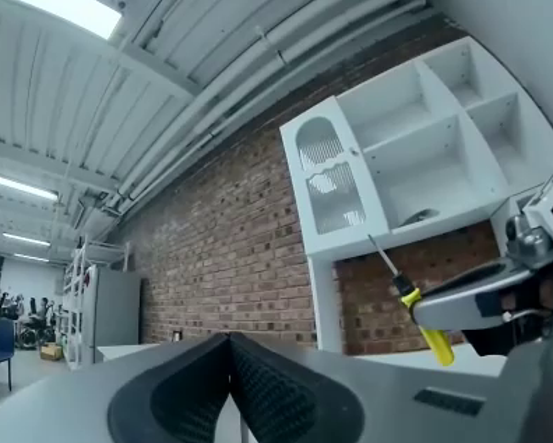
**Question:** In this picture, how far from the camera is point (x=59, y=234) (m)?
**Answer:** 3.18

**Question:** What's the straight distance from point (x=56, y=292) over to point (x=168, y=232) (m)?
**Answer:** 4.50

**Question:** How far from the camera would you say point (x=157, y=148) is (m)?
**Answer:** 1.78

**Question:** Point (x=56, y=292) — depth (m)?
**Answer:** 3.20

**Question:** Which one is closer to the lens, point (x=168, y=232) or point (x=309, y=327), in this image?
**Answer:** point (x=309, y=327)

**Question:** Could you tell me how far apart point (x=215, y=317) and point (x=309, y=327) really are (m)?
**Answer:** 0.73

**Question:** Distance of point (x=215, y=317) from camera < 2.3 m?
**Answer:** Yes

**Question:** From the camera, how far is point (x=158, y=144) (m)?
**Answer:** 1.75

